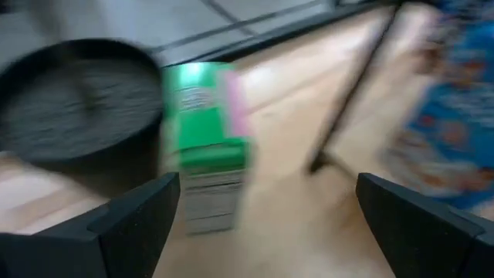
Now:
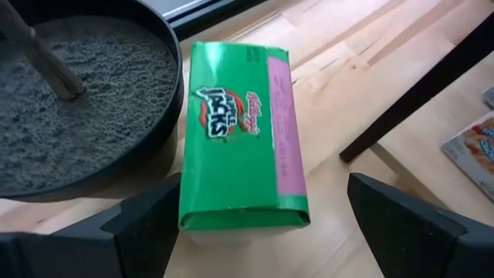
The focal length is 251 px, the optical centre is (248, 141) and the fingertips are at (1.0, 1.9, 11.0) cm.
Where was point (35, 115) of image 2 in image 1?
[59, 116]
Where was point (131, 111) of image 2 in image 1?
[131, 120]
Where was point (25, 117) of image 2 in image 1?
[51, 117]
